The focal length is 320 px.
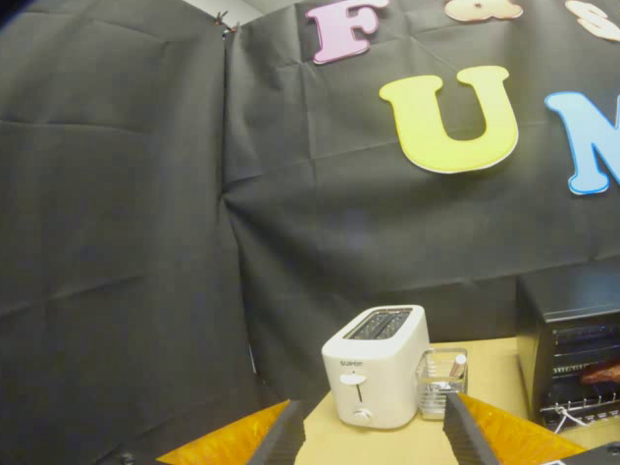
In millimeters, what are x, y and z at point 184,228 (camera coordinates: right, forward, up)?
(-324, 767, 18)

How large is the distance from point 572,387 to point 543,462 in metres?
0.413

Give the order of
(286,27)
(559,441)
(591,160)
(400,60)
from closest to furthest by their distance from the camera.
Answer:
1. (559,441)
2. (591,160)
3. (400,60)
4. (286,27)

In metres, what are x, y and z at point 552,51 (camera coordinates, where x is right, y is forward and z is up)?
(0.652, 0.553, 0.634)

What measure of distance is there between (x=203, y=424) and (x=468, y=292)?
0.781 metres

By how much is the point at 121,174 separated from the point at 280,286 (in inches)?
22.50

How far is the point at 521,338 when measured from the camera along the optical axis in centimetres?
43.8

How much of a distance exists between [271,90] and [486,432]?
108.4 centimetres

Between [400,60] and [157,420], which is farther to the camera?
[400,60]

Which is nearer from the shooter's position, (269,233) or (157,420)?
(157,420)

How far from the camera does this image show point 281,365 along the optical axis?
92.7 centimetres

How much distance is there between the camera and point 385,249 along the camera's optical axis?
783 millimetres

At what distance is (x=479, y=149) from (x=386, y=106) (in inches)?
11.27

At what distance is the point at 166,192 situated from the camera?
0.745 m

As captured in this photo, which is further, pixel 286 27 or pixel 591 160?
pixel 286 27

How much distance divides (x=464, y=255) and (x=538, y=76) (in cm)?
62.0

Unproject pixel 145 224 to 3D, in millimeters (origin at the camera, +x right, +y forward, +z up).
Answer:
(-395, 679, 30)

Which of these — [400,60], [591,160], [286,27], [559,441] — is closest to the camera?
[559,441]

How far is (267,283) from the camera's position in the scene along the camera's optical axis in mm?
917

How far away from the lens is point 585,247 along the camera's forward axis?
1.810ft

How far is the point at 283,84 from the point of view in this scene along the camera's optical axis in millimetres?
931

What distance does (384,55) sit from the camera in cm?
80.3

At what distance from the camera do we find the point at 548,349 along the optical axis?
29.4cm
